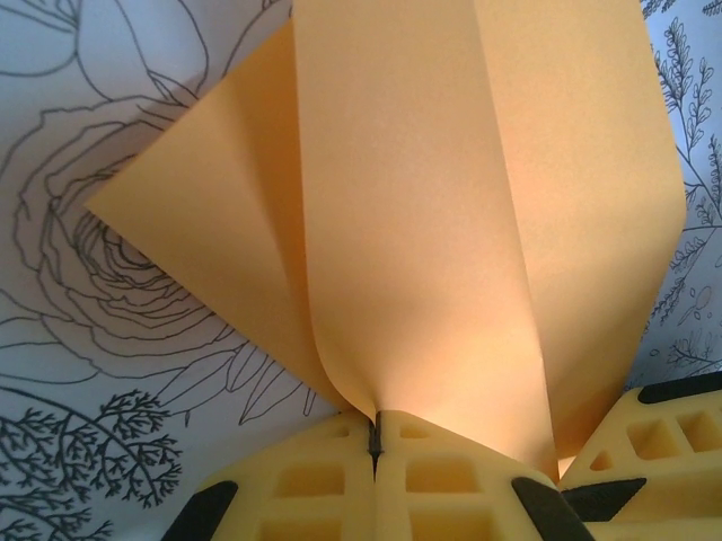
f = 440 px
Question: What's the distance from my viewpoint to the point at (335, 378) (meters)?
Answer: I'd estimate 0.084 m.

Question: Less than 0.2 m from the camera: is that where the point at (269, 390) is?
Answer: yes

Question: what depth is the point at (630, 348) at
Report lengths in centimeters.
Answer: Somewhere near 13.5 cm.

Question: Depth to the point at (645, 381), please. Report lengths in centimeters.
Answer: The depth is 15.0 cm.

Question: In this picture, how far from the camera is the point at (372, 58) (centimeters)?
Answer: I'd estimate 6.8 cm.

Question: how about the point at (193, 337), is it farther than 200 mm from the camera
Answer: no

